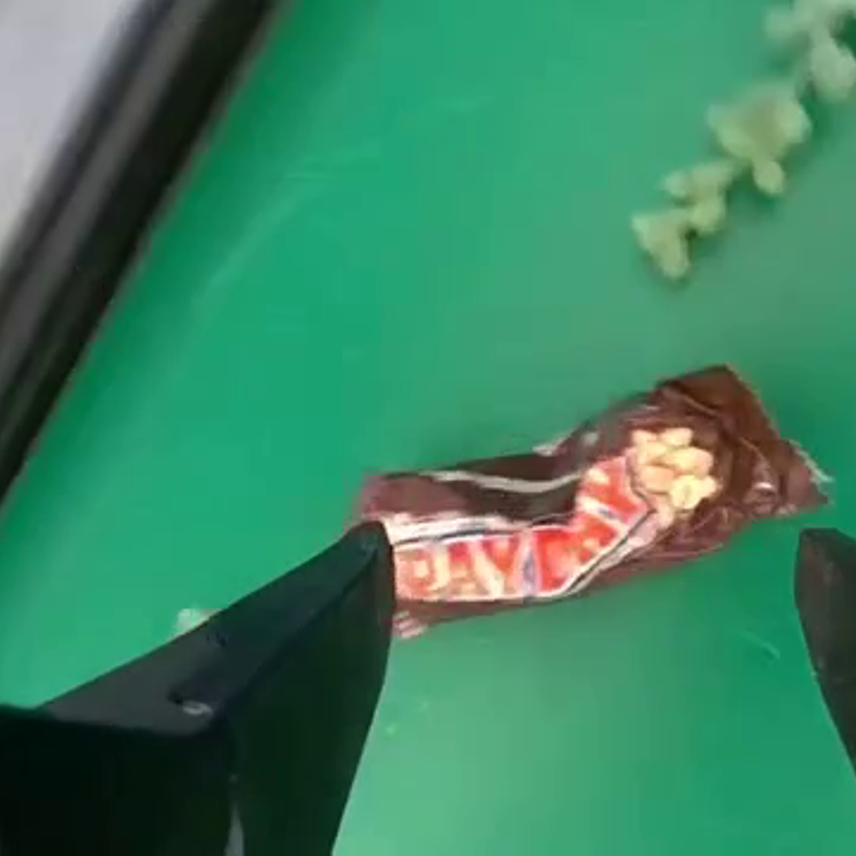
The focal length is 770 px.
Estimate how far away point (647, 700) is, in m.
0.164
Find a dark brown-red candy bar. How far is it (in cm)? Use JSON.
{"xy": [583, 505], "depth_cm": 14.3}
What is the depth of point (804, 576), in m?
0.101
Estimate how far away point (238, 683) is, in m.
0.065
